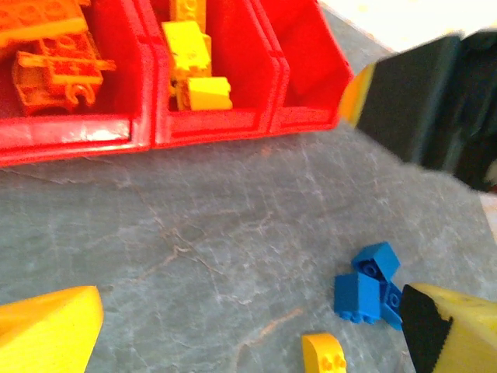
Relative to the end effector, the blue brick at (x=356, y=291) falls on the right.
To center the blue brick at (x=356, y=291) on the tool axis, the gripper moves 11 centimetres to the right and 15 centimetres down.
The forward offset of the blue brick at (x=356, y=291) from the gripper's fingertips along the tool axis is 16 centimetres.
